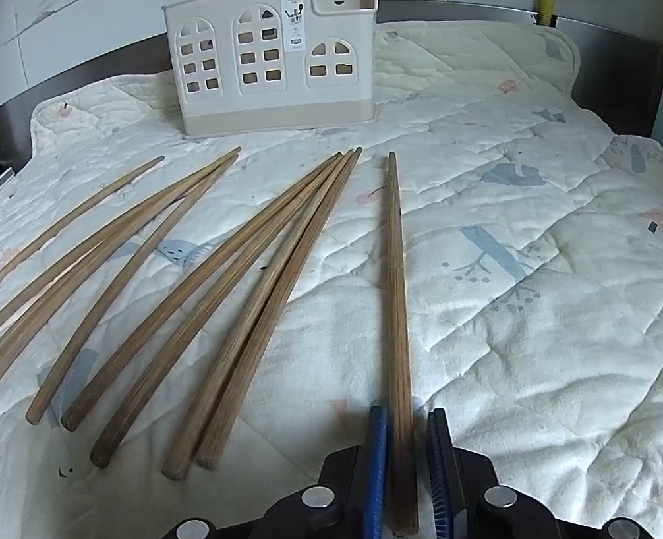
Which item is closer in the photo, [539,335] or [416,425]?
[416,425]

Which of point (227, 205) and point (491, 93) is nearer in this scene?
point (227, 205)

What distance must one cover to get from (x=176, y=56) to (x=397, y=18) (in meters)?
0.254

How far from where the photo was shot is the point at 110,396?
0.143 metres

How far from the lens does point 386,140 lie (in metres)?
0.309

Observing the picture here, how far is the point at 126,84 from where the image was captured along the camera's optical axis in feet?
1.538

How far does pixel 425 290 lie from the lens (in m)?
0.168

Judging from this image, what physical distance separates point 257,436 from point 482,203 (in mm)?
174

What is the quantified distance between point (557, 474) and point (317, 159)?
0.827 ft

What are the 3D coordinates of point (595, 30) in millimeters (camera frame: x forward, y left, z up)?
(370, -311, 322)

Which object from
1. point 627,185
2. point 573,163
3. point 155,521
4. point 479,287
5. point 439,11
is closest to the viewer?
point 155,521

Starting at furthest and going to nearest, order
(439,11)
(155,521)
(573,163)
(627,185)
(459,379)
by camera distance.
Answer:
(439,11) > (573,163) > (627,185) > (459,379) > (155,521)

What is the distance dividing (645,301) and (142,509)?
0.725ft

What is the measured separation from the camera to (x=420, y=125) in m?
0.335

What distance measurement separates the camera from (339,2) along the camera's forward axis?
0.332 meters

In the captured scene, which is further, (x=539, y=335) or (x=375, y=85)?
(x=375, y=85)

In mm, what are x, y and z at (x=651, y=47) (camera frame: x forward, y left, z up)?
(359, -404, 324)

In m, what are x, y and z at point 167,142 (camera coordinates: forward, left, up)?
(0.385, 0.173, 0.134)

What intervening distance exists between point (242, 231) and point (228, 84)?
203 mm

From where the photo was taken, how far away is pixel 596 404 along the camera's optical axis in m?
0.112

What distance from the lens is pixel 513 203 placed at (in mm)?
217

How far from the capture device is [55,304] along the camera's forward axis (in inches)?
7.65

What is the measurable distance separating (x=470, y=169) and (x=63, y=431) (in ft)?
0.897
